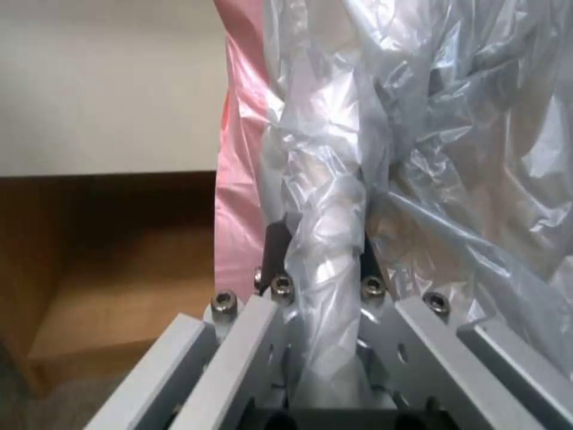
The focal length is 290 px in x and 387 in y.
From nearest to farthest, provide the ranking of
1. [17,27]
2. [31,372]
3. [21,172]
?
1. [17,27]
2. [21,172]
3. [31,372]

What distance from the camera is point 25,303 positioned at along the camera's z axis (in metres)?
0.394

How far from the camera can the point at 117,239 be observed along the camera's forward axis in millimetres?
549

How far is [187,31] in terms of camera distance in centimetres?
24.7

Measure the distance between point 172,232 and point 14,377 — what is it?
0.274 m

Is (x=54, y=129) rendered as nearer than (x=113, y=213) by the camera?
Yes

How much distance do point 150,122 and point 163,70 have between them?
39 millimetres

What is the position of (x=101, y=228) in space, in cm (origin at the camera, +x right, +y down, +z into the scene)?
(-36.0, 2.3, 56.3)

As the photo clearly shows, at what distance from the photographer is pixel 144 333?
1.394 feet

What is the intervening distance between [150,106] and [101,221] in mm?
404

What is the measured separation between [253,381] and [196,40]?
24.0cm

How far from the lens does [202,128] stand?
28.9cm

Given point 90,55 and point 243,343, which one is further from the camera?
point 90,55

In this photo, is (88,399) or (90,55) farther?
(88,399)

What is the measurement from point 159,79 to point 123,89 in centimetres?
3.1

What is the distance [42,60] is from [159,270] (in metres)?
0.328

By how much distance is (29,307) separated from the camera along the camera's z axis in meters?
0.400

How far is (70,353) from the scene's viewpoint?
1.322 ft

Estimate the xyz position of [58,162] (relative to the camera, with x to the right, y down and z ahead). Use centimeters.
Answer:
(-21.0, -3.5, 26.5)

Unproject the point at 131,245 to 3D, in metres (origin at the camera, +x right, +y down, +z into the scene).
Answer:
(-0.290, 0.046, 0.544)

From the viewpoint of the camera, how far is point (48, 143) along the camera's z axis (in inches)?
10.13

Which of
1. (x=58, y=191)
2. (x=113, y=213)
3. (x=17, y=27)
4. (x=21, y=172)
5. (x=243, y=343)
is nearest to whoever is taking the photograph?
(x=243, y=343)

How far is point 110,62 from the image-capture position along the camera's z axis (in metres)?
0.242
